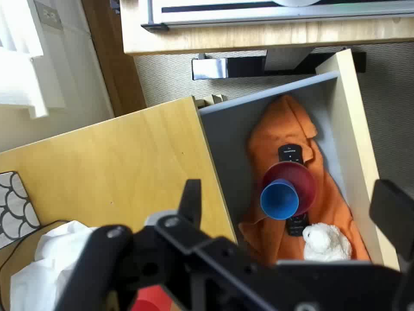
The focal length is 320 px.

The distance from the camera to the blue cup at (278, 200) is 672 mm.
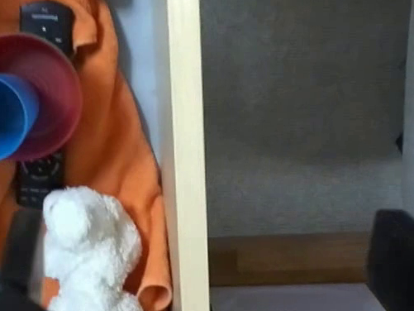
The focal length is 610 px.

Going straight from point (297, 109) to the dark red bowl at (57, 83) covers 758 mm.
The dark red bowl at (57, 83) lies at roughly 574 mm from the camera.
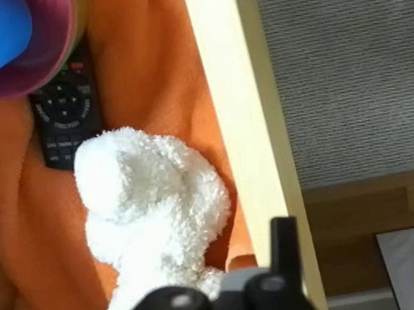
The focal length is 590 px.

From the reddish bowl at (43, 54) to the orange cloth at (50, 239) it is 160 mm.
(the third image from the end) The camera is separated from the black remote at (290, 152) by 702 mm.
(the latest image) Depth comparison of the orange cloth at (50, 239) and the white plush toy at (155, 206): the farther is the orange cloth.
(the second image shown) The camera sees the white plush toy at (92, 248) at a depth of 587 mm.
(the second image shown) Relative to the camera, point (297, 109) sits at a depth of 1262 mm.
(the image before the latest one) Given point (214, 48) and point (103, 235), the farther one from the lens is point (214, 48).
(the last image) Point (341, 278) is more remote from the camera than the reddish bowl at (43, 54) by 741 mm.
